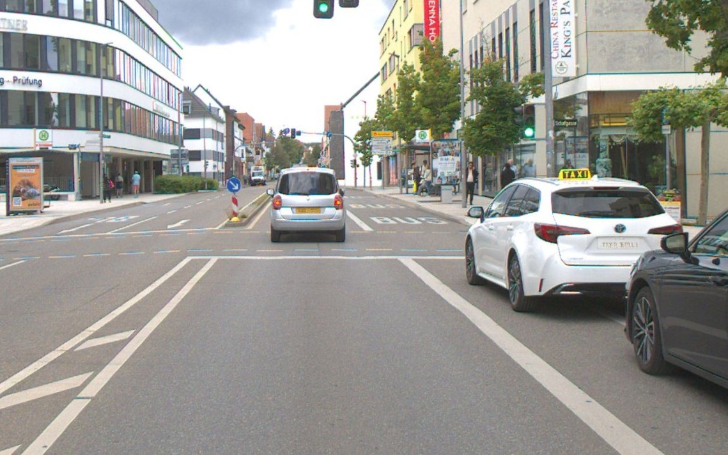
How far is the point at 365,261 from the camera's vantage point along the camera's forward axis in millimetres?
17788

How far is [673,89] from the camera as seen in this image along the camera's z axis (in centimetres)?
3158

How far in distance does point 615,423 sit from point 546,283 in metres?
4.77

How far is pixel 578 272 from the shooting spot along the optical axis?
10692mm

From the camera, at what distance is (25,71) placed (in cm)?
6790

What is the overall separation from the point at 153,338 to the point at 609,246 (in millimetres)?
4713

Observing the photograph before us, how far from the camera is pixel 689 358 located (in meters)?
7.44

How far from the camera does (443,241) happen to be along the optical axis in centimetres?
2274

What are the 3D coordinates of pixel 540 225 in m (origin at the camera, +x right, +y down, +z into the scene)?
(1.88, -0.02, 11.12)

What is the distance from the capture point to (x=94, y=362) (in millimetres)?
8190

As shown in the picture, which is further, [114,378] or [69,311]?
[69,311]

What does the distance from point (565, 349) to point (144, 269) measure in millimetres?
9054

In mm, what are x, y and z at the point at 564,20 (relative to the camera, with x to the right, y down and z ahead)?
(6256, -6143, 32150)

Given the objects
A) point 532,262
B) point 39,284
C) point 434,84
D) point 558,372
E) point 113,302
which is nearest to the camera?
point 558,372

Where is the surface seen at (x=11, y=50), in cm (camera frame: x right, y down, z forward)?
(-2518, -1201, 7239)

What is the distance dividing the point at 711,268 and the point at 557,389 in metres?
1.32

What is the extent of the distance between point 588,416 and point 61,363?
13.3ft

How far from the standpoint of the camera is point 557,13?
105ft

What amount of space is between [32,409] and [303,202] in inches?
600

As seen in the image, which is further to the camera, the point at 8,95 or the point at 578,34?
the point at 8,95

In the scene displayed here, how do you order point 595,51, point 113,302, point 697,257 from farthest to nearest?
point 595,51
point 113,302
point 697,257

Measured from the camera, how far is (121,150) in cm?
6666

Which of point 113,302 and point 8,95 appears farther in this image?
point 8,95
